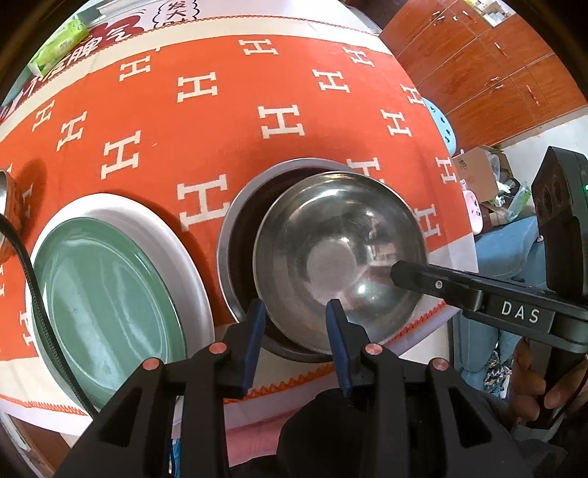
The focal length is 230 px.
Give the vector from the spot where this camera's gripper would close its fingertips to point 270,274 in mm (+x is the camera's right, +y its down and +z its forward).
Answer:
(-13, -19, 12)

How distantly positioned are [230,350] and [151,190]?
169 mm

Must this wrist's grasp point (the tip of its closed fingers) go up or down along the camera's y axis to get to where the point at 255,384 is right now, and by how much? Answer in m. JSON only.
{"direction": "down", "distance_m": 0.089}

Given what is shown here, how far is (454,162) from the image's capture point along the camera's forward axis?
1.106 metres

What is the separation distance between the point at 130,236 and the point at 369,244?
192 millimetres

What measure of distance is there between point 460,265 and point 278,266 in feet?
0.948

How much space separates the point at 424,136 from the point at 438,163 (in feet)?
0.161

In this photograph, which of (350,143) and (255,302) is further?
(350,143)

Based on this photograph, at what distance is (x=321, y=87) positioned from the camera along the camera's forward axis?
0.234 m

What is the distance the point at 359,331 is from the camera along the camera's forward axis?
8.9 centimetres

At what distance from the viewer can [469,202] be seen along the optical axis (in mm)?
971

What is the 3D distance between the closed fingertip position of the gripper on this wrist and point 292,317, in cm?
1.6

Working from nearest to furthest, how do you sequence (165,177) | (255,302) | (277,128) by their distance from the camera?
(255,302)
(165,177)
(277,128)

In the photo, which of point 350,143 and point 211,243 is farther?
point 350,143

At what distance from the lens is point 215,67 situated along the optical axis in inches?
7.83

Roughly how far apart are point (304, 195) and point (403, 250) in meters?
0.084

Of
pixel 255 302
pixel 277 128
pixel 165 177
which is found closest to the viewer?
pixel 255 302

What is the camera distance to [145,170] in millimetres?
171

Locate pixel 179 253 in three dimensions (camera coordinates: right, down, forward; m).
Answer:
(-0.087, 0.003, 0.160)

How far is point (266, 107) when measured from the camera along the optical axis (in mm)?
211

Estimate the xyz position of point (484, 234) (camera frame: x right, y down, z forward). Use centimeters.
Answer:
(116.8, -9.5, 100.4)

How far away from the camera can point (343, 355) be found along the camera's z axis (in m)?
0.076

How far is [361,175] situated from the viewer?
5.66 inches

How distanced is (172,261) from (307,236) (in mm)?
105

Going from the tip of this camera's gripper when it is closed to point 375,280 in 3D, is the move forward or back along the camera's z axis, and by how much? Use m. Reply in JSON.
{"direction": "forward", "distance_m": 0.032}

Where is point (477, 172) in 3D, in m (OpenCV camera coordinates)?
(1.115, -0.463, 0.962)
